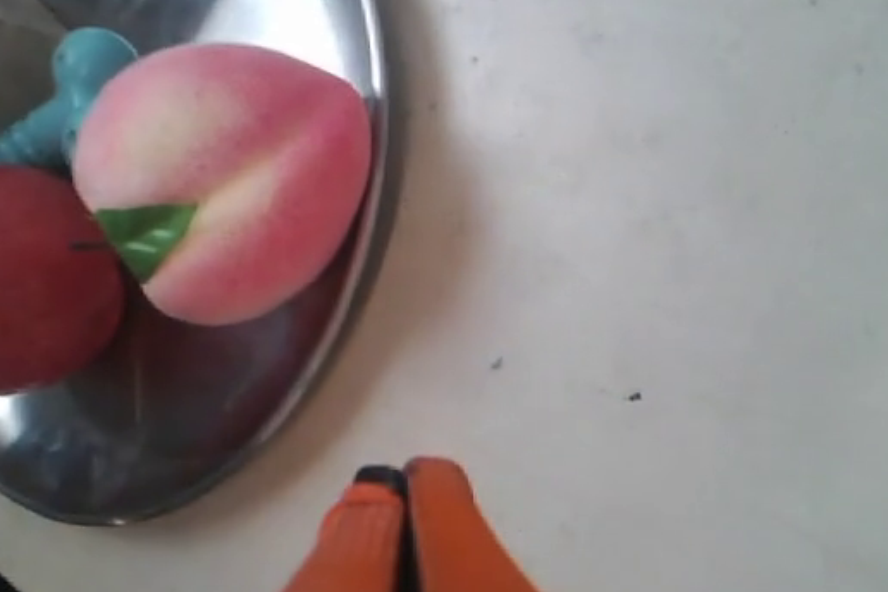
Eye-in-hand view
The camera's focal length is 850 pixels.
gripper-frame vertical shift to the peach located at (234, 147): Up 37 millimeters
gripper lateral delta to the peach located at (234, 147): Left 39 millimeters
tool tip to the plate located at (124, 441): 193 millimeters
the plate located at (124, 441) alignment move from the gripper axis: Left 94 millimeters / down 72 millimeters
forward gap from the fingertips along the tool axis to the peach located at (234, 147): 96 millimeters
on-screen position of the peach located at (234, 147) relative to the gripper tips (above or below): Above
